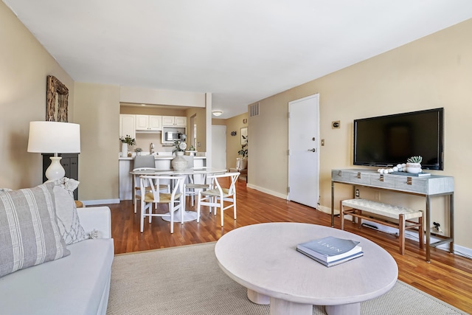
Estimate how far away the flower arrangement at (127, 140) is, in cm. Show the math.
Opposite edges: (119, 138), (135, 143)
Physical size ~ 37.6 cm
Size in pixels = sqrt((135 - 119)**2 + (143 - 138)**2) = 17 px
Focal length ~ 240 px
Distance = focal length * physical size / size in pixels = 240 * 37.6 / 17 = 530.8 cm
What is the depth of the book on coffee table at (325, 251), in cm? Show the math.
Opposite edges: (303, 254), (359, 242)
Physical size ~ 30.6 cm
Size in pixels = sqrt((359 - 303)**2 + (254 - 242)**2) = 57 px
Distance = focal length * physical size / size in pixels = 240 * 30.6 / 57 = 128.8 cm
